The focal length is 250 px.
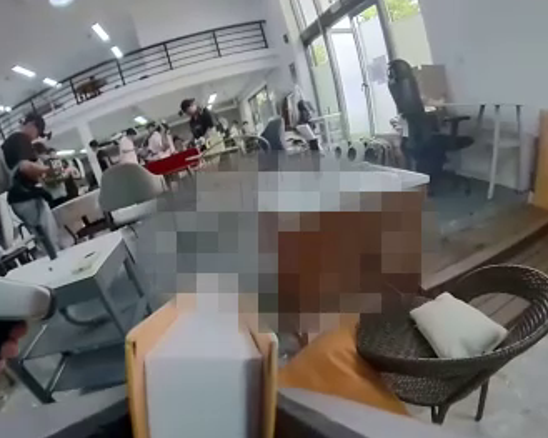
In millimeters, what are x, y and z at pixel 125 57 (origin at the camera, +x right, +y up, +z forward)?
(-3143, 3876, 4774)

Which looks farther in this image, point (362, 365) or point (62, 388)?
point (62, 388)

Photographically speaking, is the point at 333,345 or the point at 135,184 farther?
the point at 135,184

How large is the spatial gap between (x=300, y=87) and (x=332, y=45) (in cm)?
117.8

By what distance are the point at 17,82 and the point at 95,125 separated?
8.008ft

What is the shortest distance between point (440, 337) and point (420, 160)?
2.296 meters

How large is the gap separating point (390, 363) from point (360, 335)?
0.713ft

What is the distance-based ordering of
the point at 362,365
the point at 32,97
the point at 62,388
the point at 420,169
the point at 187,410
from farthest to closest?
the point at 32,97 → the point at 420,169 → the point at 62,388 → the point at 362,365 → the point at 187,410

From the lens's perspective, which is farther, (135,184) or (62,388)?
(135,184)

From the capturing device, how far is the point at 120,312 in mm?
1017

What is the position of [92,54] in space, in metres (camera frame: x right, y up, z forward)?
(-3.877, 4.034, 4.466)

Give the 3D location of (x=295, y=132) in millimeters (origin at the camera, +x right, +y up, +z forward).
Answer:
(507, 1904, 5625)

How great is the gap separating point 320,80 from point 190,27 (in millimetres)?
3142

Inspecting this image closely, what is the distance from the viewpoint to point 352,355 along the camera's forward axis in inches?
23.14

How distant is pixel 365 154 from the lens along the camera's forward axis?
3.069 meters

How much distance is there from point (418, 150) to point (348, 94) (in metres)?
3.224

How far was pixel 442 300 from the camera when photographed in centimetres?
76.4

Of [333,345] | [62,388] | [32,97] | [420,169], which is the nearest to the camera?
[333,345]

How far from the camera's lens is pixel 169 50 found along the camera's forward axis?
199.18 inches

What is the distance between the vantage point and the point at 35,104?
14.068 feet

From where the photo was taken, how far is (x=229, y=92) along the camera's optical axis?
5.818 m

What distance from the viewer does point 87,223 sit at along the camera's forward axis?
6.991 ft

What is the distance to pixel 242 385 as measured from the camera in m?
0.063
